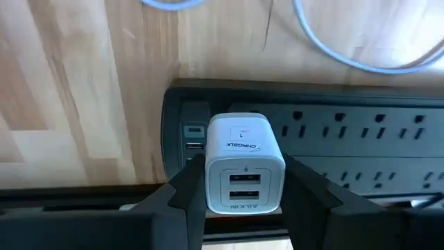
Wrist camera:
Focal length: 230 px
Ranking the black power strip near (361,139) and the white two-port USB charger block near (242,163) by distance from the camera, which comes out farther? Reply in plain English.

Of the black power strip near (361,139) and the white two-port USB charger block near (242,163), the one with the larger depth is the black power strip.

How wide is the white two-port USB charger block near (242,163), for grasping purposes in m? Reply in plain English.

The white two-port USB charger block near (242,163) is roughly 0.030 m across.

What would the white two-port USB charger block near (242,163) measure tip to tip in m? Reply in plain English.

The real-world length of the white two-port USB charger block near (242,163) comes to approximately 0.046 m.

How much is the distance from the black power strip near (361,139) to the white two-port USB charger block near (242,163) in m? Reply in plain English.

The straight-line distance between the black power strip near (361,139) and the white two-port USB charger block near (242,163) is 0.127 m.

